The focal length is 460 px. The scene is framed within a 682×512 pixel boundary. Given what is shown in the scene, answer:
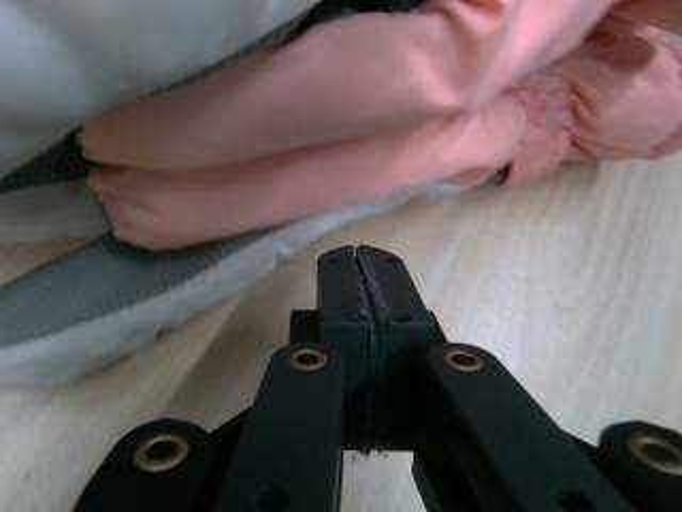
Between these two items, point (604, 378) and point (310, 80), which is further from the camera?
point (604, 378)

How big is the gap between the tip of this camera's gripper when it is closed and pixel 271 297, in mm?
26

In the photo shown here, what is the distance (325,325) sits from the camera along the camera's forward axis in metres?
0.077

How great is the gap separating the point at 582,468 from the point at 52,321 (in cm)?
9.0

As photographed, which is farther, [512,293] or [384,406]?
[512,293]

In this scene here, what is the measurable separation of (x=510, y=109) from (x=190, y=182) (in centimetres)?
8.3

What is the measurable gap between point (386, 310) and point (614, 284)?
0.106 metres

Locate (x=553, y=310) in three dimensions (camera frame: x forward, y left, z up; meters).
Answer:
(0.143, -0.064, -0.016)

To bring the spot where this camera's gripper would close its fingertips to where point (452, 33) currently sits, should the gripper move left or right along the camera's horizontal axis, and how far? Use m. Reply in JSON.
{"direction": "right", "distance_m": 0.018}

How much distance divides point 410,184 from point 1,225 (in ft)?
0.307

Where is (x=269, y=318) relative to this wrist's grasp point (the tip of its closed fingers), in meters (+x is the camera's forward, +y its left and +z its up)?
(0.010, 0.023, -0.009)

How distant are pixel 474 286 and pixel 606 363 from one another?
0.146 ft

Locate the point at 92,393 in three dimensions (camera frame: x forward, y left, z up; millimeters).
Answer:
(108, 60, -33)

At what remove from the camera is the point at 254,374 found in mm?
118

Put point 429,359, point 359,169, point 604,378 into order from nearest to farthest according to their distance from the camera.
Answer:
point 429,359, point 359,169, point 604,378

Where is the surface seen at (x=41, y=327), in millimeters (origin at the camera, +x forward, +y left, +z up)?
(85, 57, -14)

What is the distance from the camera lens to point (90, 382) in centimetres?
10.8

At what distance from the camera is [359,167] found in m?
0.101

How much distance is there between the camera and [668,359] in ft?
0.475

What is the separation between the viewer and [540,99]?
5.09 inches

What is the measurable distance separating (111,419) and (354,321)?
0.069 metres

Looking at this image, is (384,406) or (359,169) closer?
(384,406)

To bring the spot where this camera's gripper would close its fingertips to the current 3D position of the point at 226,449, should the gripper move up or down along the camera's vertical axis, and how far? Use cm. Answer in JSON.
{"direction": "down", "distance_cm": 1.8}

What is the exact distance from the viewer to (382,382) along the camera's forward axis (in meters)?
0.079

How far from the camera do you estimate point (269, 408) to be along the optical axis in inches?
2.37

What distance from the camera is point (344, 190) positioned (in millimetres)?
102

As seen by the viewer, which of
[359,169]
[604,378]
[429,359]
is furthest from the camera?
[604,378]
